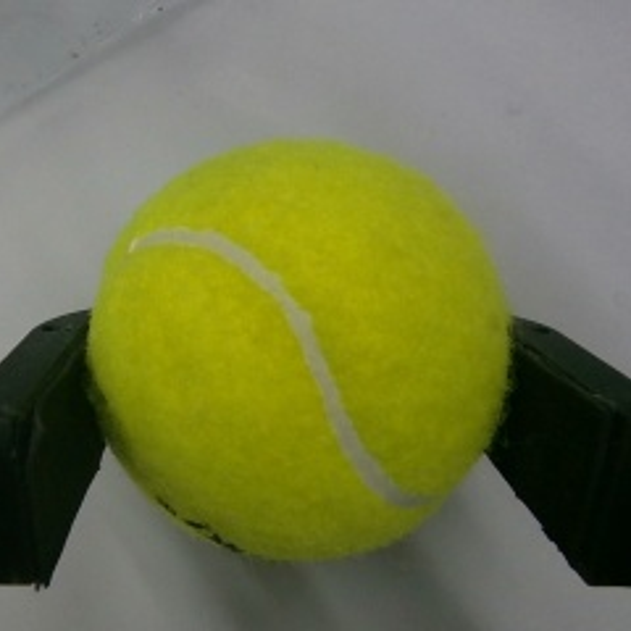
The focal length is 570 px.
**Depth of the tennis ball at pixel (298, 343) from the viewer?
A: 32 millimetres
B: 66 millimetres**
B

**Would you mind estimating how wide the tennis ball at pixel (298, 343) is?
A: 32 millimetres
B: 57 millimetres**
B

